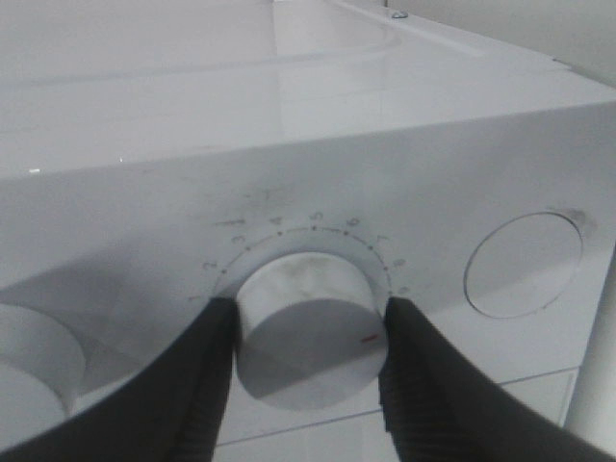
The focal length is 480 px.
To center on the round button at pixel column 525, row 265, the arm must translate right.
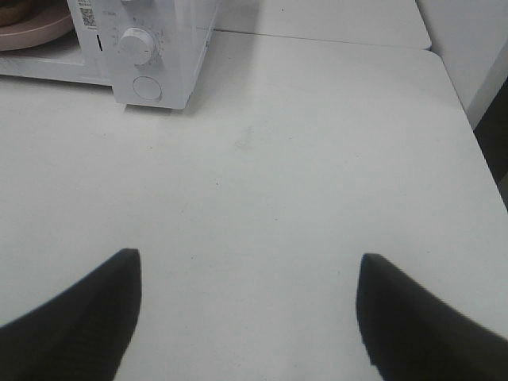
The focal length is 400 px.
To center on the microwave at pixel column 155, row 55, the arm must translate left.
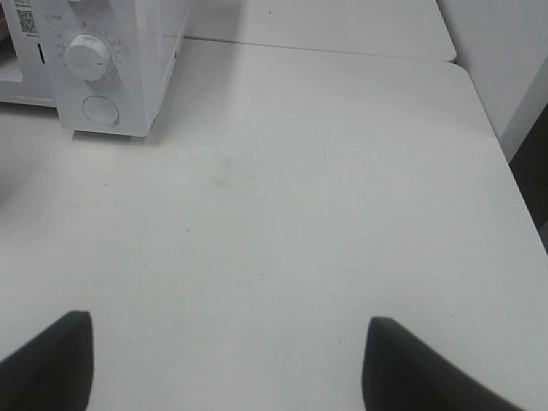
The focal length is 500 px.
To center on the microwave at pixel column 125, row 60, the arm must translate left.
